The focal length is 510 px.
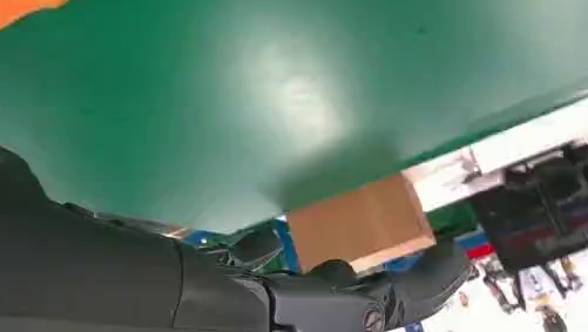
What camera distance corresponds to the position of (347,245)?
32.73 inches

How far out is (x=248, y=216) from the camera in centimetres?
79.4

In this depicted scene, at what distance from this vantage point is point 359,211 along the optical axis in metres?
0.834

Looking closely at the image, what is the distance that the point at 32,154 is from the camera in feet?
1.341
